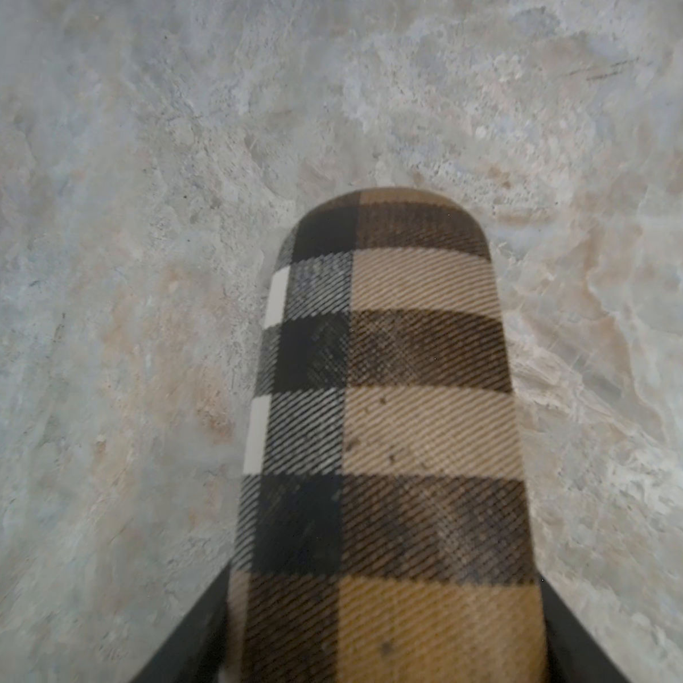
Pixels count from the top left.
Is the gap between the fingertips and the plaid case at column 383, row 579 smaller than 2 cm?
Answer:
Nope.
